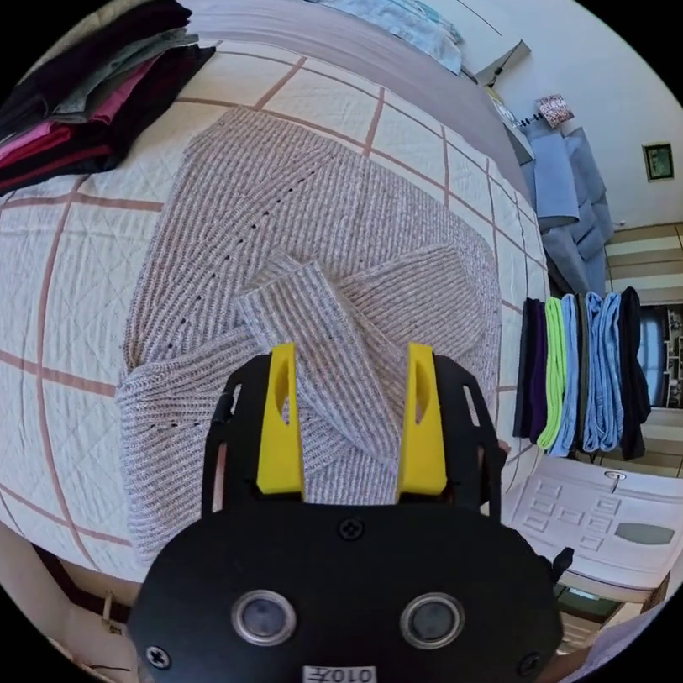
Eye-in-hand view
Verify: the surface at (131, 328) has smaller depth from the camera than the surface at (239, 166). Return JSON. Answer: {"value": true}
Estimate, in the real 3D scene, the distance from the surface at (131, 328) to the surface at (205, 414). Use millimeters. Return JSON. Answer: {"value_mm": 116}
Need the farther of the surface at (151, 484) and the surface at (480, 326) from the camera. Return JSON. Answer: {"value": "surface at (480, 326)"}
Work out how far the surface at (466, 307) is from the camera's viewpoint. Use millimeters. Return JSON. Answer: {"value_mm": 391}
Depth of the surface at (387, 485) from the viewer in millimeters? Return JSON. Answer: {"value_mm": 302}
Tell me the distance from the viewpoint to the surface at (205, 414). Use millimeters. Return JSON. Answer: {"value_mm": 201}
Could you tell me how far apart the surface at (151, 484) and the surface at (239, 166) really are in millimeters? Return JSON. Answer: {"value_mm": 369}
How much distance lies between the surface at (387, 485) and the surface at (466, 307), point to point in millimeters? Return JSON. Answer: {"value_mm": 329}
